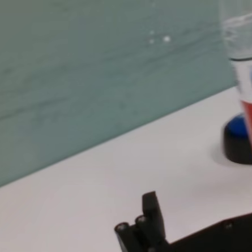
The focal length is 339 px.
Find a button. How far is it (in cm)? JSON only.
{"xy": [238, 139], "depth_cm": 35.2}
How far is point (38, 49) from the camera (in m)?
0.51
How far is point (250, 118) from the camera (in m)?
0.28
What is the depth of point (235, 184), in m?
0.33
